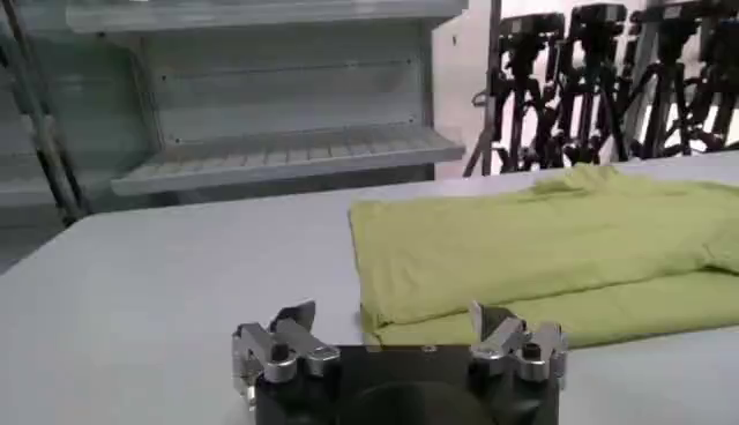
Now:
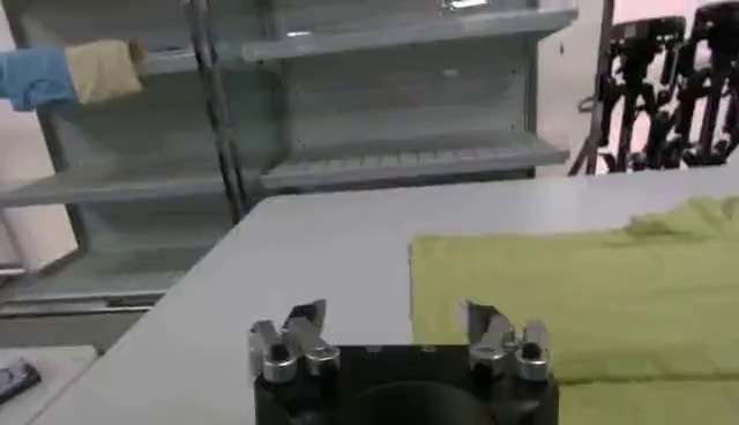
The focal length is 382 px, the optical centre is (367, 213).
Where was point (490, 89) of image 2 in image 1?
[385, 80]
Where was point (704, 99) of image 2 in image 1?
[581, 97]
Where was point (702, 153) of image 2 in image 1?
[580, 147]
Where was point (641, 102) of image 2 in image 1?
[529, 97]
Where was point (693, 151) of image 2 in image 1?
[573, 146]
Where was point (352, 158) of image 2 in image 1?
[233, 156]
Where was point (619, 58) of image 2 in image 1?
[508, 53]
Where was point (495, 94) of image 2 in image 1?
[392, 85]
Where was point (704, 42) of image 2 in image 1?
[579, 42]
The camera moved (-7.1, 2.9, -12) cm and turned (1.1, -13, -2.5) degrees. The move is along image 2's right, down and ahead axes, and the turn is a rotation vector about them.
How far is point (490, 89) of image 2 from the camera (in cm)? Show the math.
In image 1: (385, 80)
Lens distortion: small
Without the rotation = (385, 80) rotated by (-1.1, 13, 2.5) degrees = (480, 86)
Shift in x = 480 - 490 = -10 px
Pixels from centre = 480 - 367 = 113 px
Depth = (focal length * move right - pixels from centre * move ahead) / shift = (382 * (-7.1) - 113 * (-12)) / (-10) = (-2712.2 - (-1356)) / (-10) = -1356.2 / (-10) = 135.6 cm
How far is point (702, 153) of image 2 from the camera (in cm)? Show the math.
In image 1: (580, 147)
Lens distortion: small
Without the rotation = (580, 147) rotated by (-1.1, 13, 2.5) degrees = (715, 157)
Shift in x = 715 - 702 = 13 px
Pixels from centre = 715 - 367 = 348 px
Depth = (focal length * move right - pixels from centre * move ahead) / shift = (382 * (-7.1) - 348 * (-12)) / 13 = (-2712.2 - (-4176)) / 13 = 1463.8 / 13 = 112.6 cm
